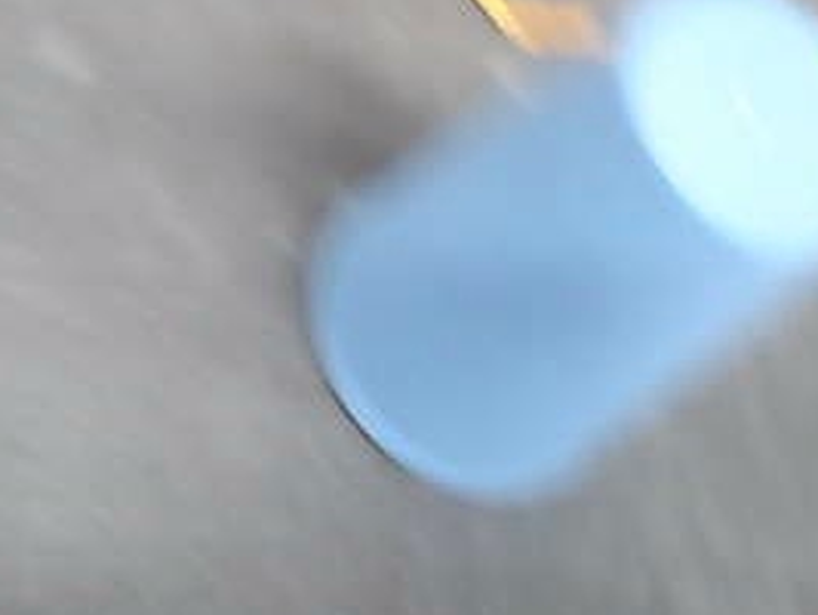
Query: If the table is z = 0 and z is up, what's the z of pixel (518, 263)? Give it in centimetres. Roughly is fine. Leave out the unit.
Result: 7
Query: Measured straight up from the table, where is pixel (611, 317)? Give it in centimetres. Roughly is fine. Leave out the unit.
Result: 8
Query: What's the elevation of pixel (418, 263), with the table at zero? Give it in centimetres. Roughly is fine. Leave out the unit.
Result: 4
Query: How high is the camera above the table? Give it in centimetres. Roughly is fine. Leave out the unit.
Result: 28
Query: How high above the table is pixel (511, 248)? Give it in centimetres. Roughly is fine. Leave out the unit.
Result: 7
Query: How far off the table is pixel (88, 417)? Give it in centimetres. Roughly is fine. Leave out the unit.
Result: 0
